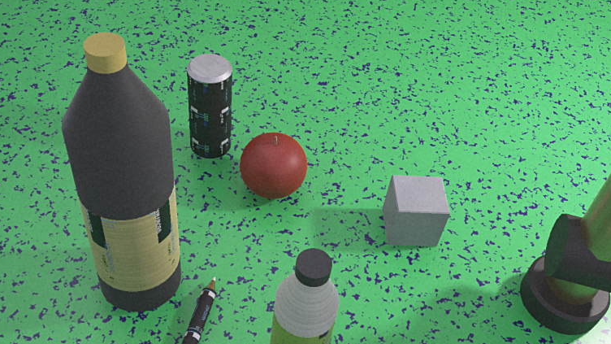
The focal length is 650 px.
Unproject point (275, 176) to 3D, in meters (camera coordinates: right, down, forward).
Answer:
(-0.036, 0.005, 0.759)

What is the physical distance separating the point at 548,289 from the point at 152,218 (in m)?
0.432

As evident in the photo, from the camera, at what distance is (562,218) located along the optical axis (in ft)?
2.256

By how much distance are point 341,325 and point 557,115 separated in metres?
0.501

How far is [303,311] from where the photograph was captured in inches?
21.58

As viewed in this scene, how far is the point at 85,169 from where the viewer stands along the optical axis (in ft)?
1.744

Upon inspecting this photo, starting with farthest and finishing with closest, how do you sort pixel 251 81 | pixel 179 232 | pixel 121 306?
pixel 251 81
pixel 179 232
pixel 121 306

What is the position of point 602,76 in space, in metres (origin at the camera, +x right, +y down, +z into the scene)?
(0.473, -0.151, 1.052)

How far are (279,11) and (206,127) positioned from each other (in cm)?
36.7

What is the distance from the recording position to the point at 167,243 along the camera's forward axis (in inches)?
24.93

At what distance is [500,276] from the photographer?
0.764 m

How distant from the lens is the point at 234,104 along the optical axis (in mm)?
923

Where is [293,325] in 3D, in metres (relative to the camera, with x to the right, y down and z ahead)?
(-0.010, 0.131, 0.557)

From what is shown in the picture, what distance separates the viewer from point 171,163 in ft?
1.906

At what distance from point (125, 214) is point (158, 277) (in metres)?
0.113

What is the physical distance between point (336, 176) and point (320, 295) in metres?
0.319

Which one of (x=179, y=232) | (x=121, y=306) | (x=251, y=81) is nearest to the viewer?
(x=121, y=306)

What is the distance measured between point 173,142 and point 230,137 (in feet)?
0.262

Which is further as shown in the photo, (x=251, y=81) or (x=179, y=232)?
(x=251, y=81)

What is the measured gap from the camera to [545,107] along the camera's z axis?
0.985 m

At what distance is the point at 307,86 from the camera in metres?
0.965

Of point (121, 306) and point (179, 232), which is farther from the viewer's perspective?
point (179, 232)
